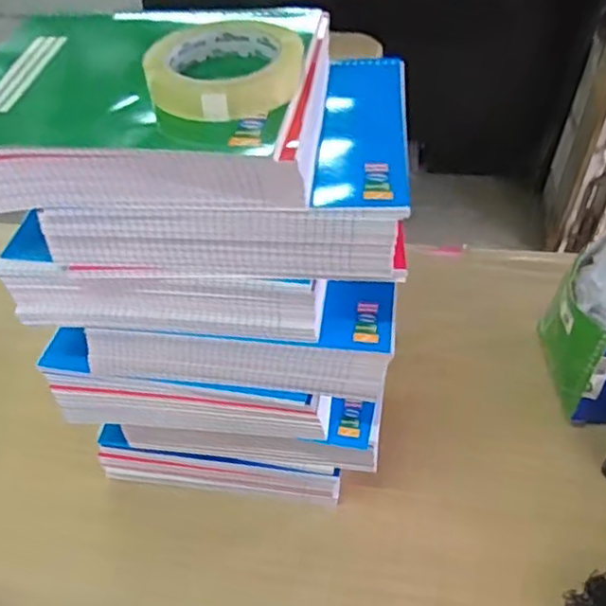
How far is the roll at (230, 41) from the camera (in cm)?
43.0
